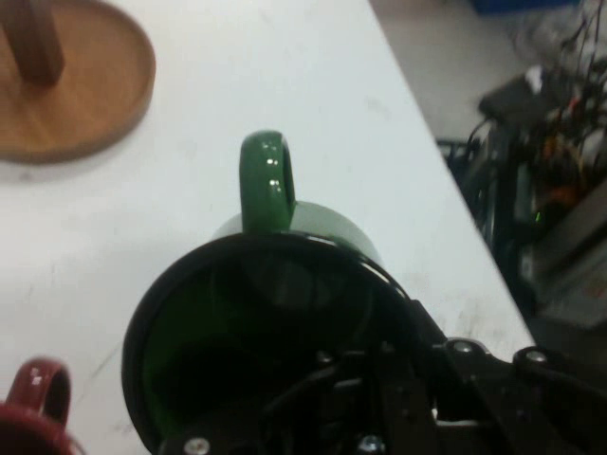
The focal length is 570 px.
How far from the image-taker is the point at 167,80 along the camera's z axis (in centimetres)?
41.9

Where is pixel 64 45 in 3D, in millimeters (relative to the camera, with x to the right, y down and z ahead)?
(-168, -128, 408)

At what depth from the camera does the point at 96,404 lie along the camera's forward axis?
0.976ft

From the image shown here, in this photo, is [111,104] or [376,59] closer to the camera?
[111,104]

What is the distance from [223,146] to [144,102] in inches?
2.33

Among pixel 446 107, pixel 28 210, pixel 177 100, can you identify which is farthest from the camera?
pixel 446 107

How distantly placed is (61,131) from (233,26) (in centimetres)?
16.8

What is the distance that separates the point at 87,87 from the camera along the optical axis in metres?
0.391

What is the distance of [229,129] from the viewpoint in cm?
40.1

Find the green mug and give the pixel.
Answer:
[269, 322]

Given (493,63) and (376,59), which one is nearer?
(376,59)

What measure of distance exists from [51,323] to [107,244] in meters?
0.055

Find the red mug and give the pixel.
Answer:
(36,409)

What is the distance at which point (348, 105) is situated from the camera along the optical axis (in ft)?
1.404

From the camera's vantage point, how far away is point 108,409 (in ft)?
0.975

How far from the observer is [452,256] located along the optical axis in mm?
371

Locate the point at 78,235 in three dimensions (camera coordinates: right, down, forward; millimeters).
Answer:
(-134, 5, 343)

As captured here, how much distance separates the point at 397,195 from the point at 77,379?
226mm

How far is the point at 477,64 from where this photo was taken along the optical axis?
135.8 cm
